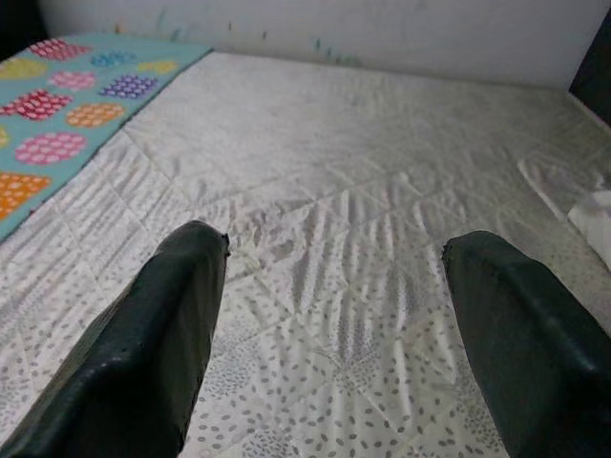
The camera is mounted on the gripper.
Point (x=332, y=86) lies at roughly 1.18 m from the camera.
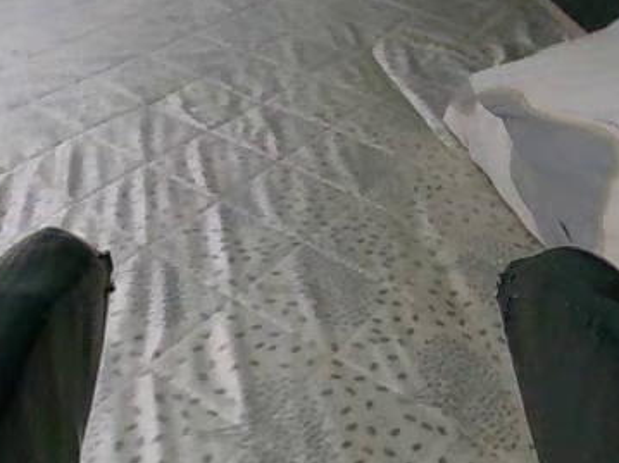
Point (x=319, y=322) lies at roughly 0.58 m from the camera.
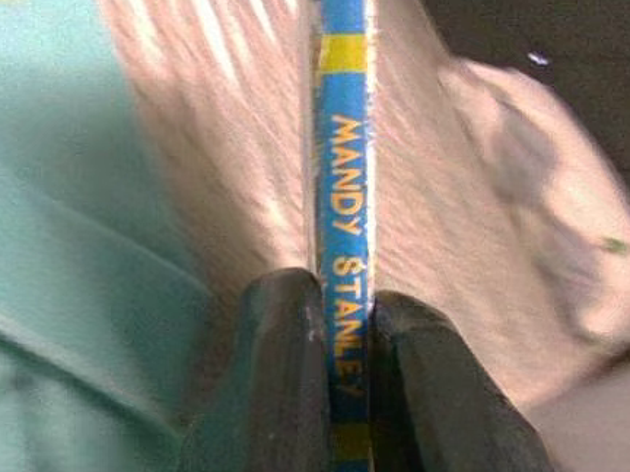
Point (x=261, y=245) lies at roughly 0.24 m from the camera.
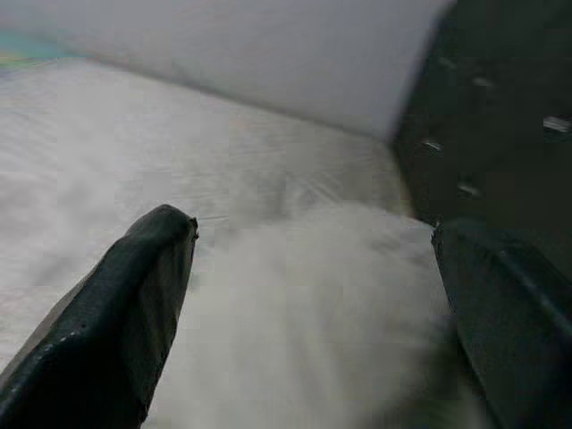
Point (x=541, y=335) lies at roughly 0.06 m from the camera.
